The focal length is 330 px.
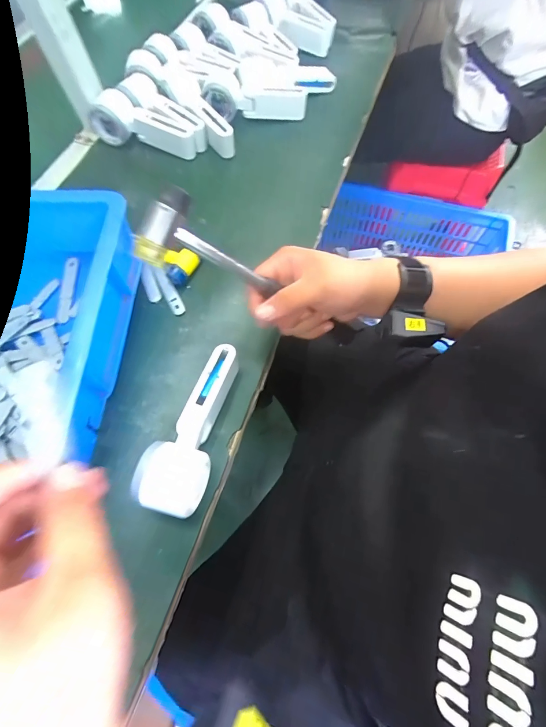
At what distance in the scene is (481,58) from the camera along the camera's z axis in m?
0.706

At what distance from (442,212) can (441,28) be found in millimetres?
417

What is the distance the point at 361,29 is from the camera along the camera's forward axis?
2.160 feet

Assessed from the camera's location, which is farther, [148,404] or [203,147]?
[203,147]

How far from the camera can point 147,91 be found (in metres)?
0.502

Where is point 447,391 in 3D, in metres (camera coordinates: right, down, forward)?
(0.155, 0.025, 0.288)

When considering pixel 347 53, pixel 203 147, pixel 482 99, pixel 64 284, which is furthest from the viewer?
pixel 482 99

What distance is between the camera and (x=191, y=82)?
0.527 m

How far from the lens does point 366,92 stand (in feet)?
1.965

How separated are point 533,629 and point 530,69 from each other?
1.066 meters

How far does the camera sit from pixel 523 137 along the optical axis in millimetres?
790

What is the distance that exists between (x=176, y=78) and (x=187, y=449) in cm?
59.0

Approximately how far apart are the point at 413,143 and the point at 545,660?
119.1 centimetres

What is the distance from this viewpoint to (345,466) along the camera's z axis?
0.366m

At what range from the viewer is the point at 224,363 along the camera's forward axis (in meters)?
0.338

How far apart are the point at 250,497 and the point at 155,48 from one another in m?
1.105

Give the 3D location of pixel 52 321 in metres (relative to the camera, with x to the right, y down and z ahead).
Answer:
(-0.267, -0.051, 0.394)

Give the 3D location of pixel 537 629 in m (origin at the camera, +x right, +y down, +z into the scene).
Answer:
(0.122, 0.122, 0.149)

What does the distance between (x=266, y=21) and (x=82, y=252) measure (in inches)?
21.91

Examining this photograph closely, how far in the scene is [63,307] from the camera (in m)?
0.404

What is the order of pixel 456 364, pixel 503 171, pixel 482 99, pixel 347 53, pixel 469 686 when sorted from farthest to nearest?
pixel 503 171 > pixel 482 99 > pixel 347 53 > pixel 456 364 > pixel 469 686

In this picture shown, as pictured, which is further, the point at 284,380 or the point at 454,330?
the point at 284,380

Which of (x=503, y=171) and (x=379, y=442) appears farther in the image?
(x=503, y=171)
